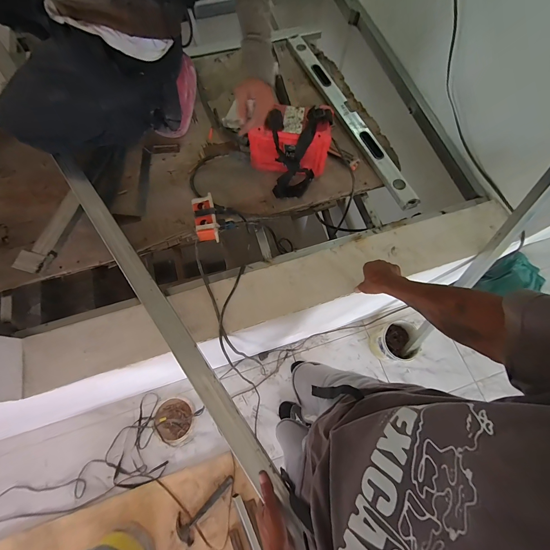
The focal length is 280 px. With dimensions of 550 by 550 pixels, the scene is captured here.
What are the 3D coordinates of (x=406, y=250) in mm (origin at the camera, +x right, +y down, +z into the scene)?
(355, -66, 745)

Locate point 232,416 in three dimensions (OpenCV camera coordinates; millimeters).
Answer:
(-87, 293, 572)

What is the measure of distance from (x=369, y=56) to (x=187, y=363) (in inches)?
52.16

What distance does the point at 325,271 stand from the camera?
73.3 centimetres

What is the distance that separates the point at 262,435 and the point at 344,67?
1728mm

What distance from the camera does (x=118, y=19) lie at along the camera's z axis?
22.14 inches

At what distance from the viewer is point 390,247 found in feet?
2.443

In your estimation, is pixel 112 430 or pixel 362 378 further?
pixel 112 430

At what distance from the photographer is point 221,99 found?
91.8 centimetres

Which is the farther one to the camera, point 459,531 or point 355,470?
point 355,470

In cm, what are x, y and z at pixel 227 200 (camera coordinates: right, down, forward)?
(-13.9, -21.5, 80.3)

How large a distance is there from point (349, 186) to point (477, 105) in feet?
1.507

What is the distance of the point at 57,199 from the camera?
2.612ft

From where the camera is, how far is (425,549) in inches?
9.40

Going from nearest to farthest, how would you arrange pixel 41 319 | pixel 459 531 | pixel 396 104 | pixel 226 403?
pixel 459 531 < pixel 226 403 < pixel 396 104 < pixel 41 319

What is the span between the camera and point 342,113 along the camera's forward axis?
87.6cm

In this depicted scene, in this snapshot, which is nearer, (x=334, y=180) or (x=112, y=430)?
(x=334, y=180)

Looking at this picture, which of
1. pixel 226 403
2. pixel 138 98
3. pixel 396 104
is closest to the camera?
pixel 226 403

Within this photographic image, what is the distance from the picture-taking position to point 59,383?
0.631 metres

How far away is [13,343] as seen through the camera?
2.079 feet

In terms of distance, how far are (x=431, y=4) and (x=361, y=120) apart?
1.141 feet

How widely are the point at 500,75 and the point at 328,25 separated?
90.5 cm

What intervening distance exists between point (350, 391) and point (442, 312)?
0.668 feet
